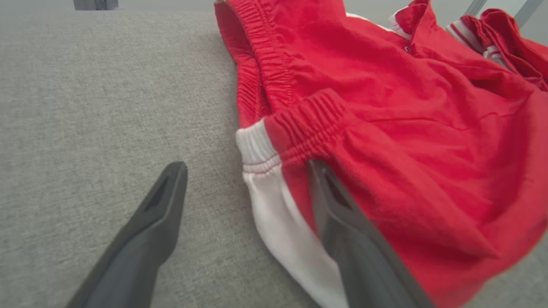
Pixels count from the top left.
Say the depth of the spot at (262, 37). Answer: Approximately 188mm.
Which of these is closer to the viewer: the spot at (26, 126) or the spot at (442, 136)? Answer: Should be the spot at (26, 126).
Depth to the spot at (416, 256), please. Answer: Somewhere near 110mm.
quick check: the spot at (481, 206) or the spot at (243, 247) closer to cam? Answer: The nearer one is the spot at (243, 247).
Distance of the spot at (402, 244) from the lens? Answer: Looks like 111mm.
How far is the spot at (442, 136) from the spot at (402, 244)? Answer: 97mm
